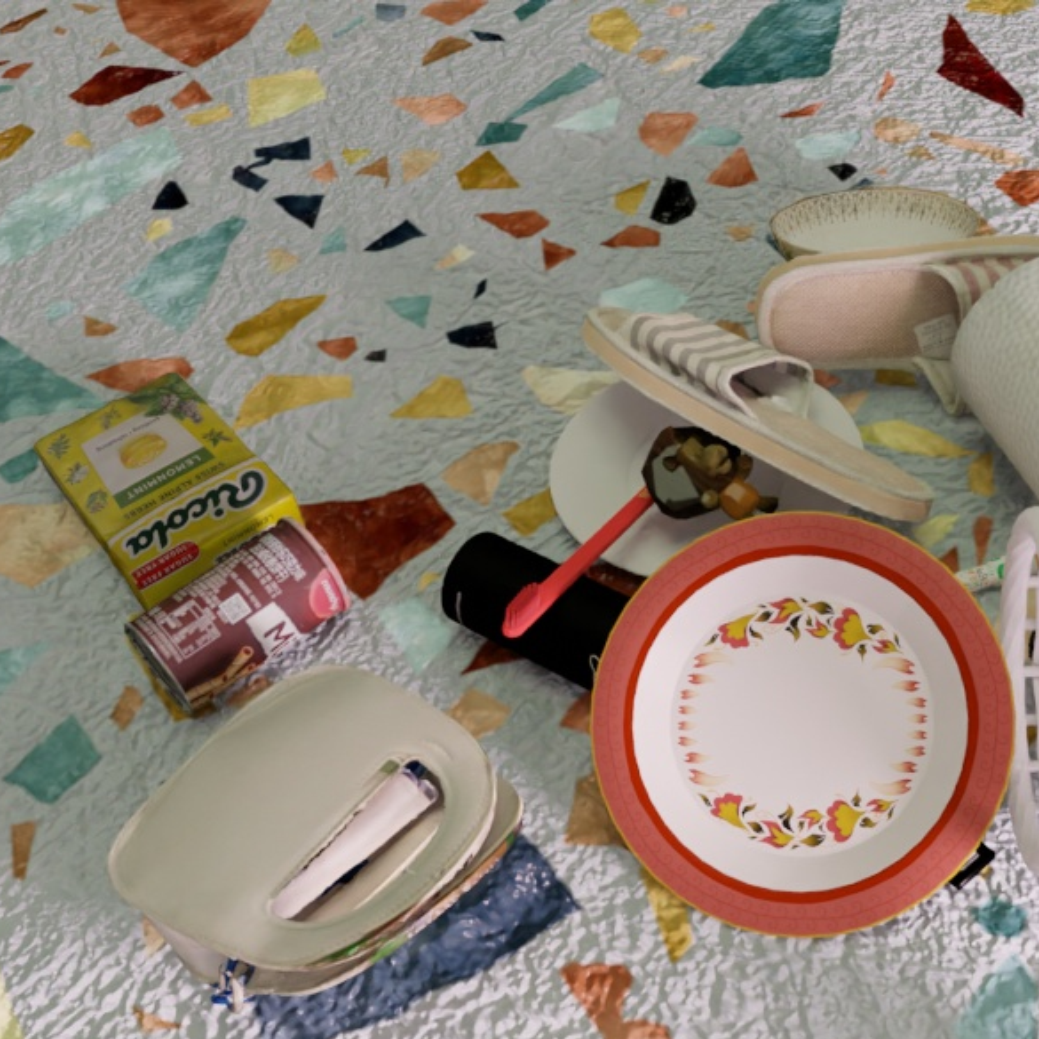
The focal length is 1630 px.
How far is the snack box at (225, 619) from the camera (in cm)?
100.9
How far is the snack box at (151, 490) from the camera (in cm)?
111.1
